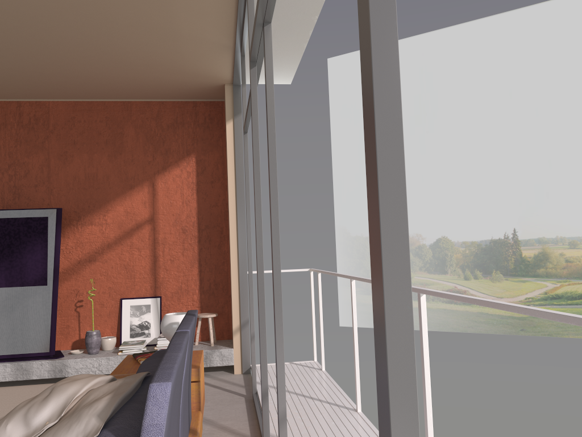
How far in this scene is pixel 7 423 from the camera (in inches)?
77.8

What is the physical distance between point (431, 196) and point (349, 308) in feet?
20.8

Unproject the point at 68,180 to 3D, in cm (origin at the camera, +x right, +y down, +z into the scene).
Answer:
(-258, -44, 584)

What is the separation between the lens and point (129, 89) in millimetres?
5615

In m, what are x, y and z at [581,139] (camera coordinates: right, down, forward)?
(10.67, -2.91, 18.51)

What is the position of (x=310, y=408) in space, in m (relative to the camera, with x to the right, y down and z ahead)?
(0.15, 1.46, 3.88)

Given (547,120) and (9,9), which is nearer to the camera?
(9,9)

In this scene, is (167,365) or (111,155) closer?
(167,365)

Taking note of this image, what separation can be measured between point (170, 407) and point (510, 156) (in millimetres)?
20499

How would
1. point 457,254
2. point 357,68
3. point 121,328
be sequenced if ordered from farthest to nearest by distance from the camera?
point 357,68 → point 457,254 → point 121,328

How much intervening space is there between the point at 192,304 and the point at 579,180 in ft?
57.0

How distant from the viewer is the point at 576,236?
18502mm

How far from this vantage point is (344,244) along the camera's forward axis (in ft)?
76.8

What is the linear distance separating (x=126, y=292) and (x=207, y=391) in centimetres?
175

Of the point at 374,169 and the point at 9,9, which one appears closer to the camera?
the point at 374,169

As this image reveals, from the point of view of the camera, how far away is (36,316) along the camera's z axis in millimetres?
5261

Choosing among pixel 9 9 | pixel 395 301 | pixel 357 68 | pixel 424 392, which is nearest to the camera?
pixel 395 301

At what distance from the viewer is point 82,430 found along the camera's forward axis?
1667mm

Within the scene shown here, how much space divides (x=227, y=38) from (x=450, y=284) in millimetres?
18403

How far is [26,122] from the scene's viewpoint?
19.1 ft

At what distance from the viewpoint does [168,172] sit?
600cm

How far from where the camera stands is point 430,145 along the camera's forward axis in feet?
70.3

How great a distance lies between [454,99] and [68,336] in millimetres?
18940
